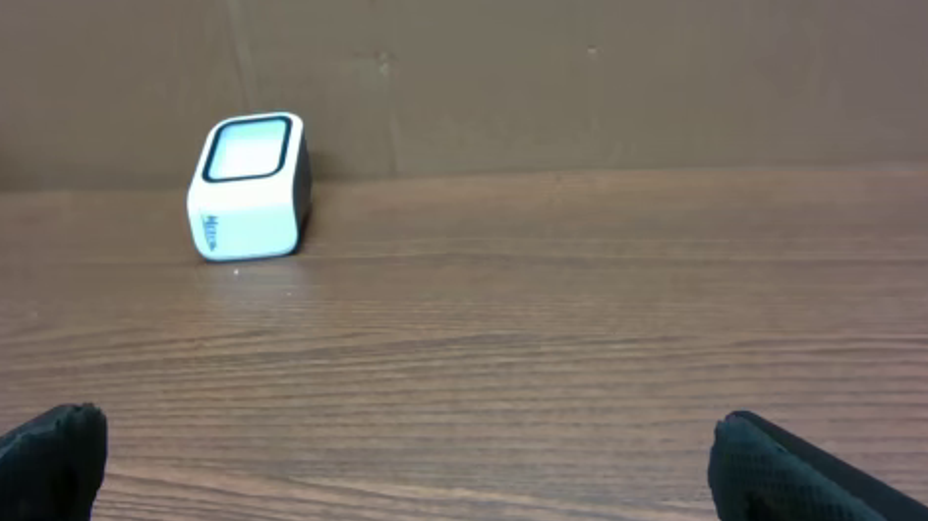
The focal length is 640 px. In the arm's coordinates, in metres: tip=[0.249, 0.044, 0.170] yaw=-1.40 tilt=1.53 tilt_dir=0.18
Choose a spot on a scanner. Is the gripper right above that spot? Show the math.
Scanner: at (252, 185)
Where the gripper would land: below the image
Gap right in the image ≈ -0.146 m
Gap up in the image ≈ 0.401 m
Image right, in the arm's axes = (cos(yaw), sin(yaw)) = (cos(-1.40), sin(-1.40)) = (0.170, -0.985)
Image up, in the arm's axes = (-sin(yaw), cos(yaw)) = (0.985, 0.170)
Move = gap right × image right + gap up × image up = -0.146 × (0.170, -0.985) + 0.401 × (0.985, 0.170) = (0.370, 0.212) m
Goal = tip + move = (0.249, 0.044) + (0.370, 0.212) = (0.619, 0.256) m
Length of the move = √(0.370² + 0.212²) = 0.426 m
Lined up (within 0.02 m)? 0.426 ≥ 0.02, so no
